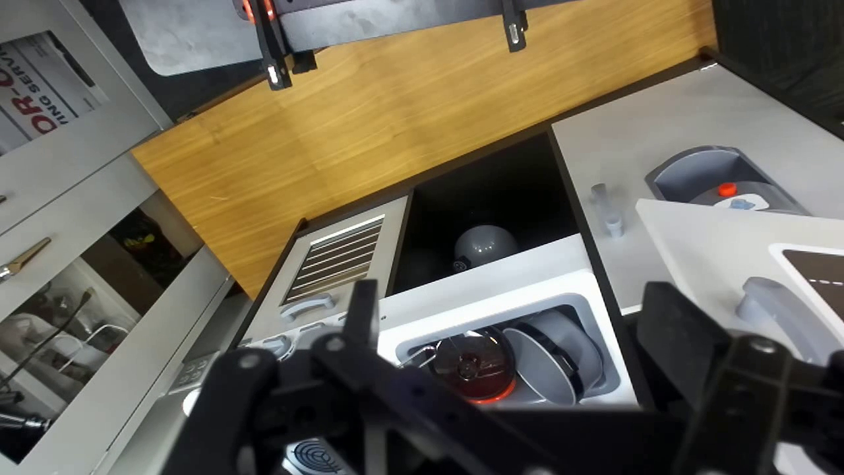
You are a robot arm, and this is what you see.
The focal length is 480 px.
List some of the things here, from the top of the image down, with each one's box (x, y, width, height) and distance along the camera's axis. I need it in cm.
toy kitchen: [233, 56, 611, 354], 61.9 cm
red bottle cap: [718, 182, 19, 15], 50.4 cm

